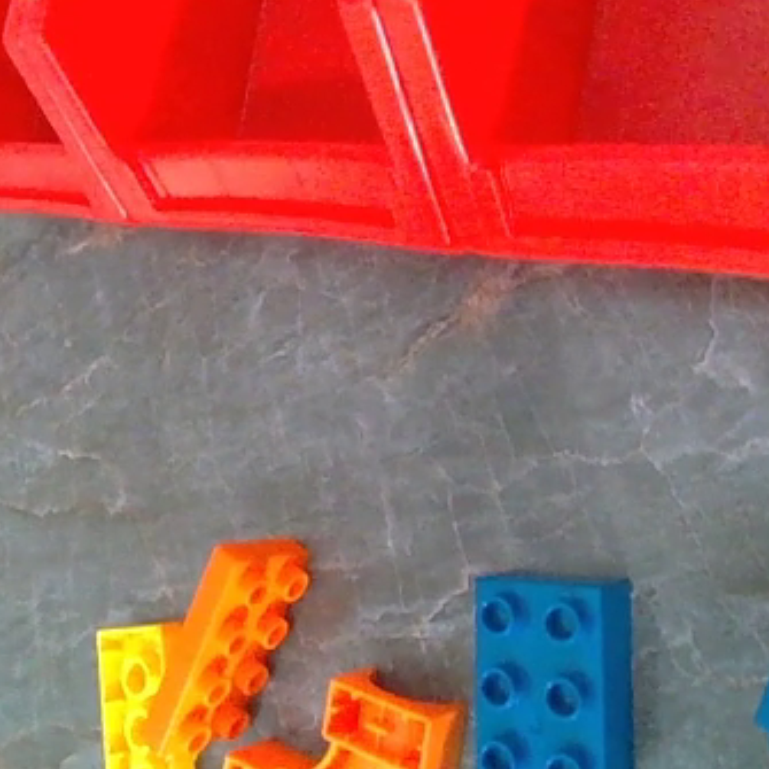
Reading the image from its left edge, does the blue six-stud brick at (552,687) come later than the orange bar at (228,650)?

Yes.

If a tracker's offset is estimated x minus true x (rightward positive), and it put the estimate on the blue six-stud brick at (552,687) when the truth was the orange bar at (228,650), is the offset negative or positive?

Positive.

